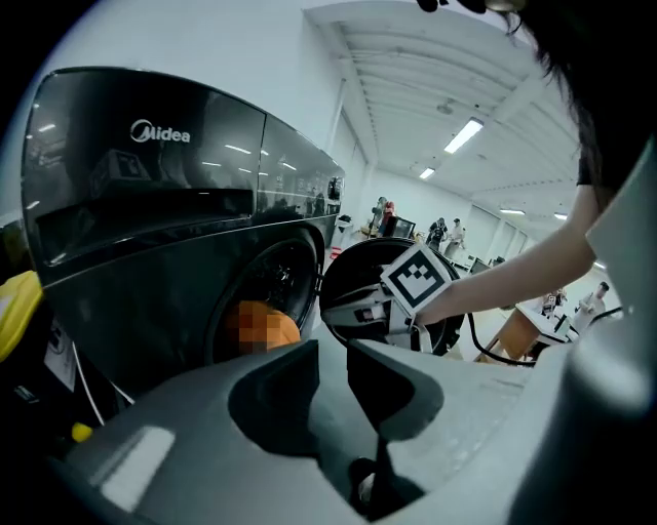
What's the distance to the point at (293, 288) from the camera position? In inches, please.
About 20.7 inches from the camera.
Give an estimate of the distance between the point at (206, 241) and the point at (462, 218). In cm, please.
approx 662.2 centimetres
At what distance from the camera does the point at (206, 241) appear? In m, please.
0.121 metres or so.
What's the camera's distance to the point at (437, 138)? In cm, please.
I'd estimate 216.3 centimetres.
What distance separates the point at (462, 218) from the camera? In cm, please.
439.2 centimetres, roughly.
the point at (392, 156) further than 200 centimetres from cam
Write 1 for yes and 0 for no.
1
